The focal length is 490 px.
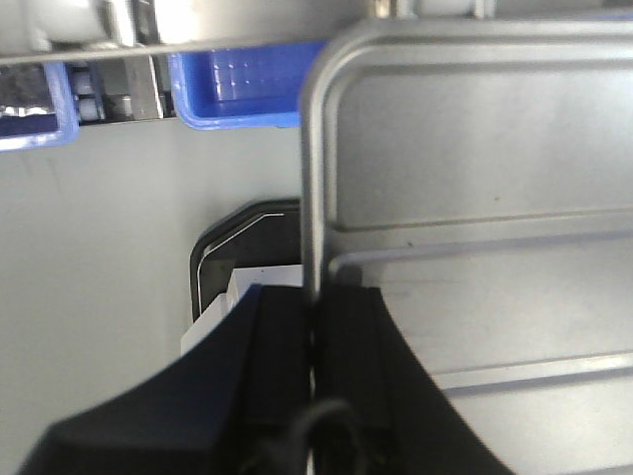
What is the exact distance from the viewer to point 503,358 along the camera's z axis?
0.143m

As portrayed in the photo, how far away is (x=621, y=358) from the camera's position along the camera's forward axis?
0.512 feet

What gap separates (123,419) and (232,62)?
702 millimetres

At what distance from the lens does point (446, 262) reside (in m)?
0.126

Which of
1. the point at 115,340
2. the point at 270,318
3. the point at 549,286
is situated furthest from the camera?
the point at 115,340

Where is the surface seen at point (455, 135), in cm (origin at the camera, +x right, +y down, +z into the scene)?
(3.2, -2.4, 11.4)

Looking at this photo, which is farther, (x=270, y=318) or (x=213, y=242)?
(x=213, y=242)

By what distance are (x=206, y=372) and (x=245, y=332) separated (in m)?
0.016

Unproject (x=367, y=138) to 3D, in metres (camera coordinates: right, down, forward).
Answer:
(0.012, -0.023, 0.112)

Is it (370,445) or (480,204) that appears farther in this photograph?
(480,204)

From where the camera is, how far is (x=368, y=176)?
0.376 feet

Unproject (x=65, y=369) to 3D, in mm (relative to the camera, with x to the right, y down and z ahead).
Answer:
(-537, 281, 1067)

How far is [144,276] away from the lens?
1.012 meters

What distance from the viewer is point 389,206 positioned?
11.8 centimetres

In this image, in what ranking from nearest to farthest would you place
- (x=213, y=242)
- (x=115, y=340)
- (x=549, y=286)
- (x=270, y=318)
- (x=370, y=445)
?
(x=370, y=445) → (x=270, y=318) → (x=549, y=286) → (x=213, y=242) → (x=115, y=340)

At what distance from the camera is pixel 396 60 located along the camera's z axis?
109mm

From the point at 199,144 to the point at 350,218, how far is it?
85.0 centimetres

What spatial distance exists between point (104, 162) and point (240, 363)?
939mm

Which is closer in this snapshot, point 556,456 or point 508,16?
point 508,16

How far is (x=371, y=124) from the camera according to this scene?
0.112m

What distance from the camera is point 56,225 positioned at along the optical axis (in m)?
0.955

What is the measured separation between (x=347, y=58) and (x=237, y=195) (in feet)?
2.896

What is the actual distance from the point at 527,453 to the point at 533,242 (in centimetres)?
7.7
